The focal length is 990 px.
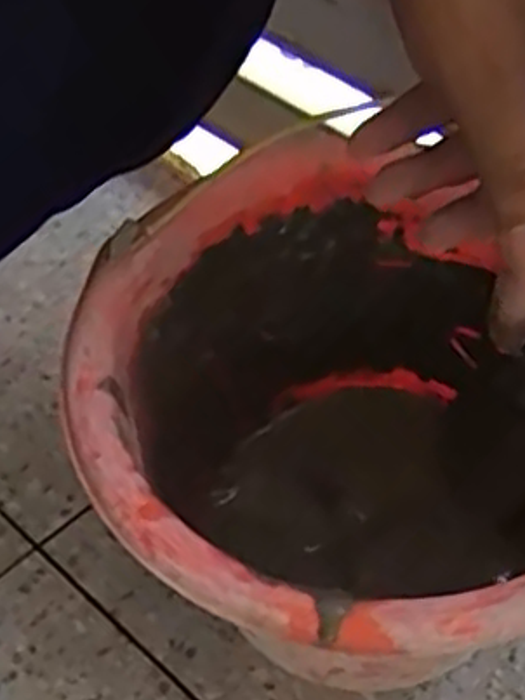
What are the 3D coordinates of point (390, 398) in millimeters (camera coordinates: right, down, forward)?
(82, 31, 634)

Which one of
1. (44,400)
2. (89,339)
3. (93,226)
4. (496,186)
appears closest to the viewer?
(496,186)

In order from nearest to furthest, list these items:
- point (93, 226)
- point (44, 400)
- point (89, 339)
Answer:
point (89, 339) → point (44, 400) → point (93, 226)

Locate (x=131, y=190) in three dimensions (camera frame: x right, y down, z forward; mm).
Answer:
(-100, -123, 809)

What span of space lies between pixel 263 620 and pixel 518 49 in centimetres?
21.9

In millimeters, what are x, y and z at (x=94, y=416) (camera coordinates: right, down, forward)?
(-70, 29, 431)

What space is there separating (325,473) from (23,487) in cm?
19.0

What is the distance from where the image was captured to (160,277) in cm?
51.2

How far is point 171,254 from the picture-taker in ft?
1.702

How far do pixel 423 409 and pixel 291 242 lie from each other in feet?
0.476

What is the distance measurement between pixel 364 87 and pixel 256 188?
0.591 ft

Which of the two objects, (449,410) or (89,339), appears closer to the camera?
(89,339)

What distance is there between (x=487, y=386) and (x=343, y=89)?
24.4 cm

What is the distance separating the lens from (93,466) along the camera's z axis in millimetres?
416

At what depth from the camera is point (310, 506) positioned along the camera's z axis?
60.1 centimetres

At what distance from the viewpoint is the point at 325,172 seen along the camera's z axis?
54.9cm

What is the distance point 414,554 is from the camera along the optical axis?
562 millimetres

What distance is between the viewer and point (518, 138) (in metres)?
0.313

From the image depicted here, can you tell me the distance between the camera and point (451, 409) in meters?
0.611

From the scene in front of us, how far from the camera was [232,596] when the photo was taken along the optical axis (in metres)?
0.374

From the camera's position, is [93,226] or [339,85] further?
[93,226]

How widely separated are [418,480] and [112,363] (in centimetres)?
22.7

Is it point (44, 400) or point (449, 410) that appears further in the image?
point (44, 400)
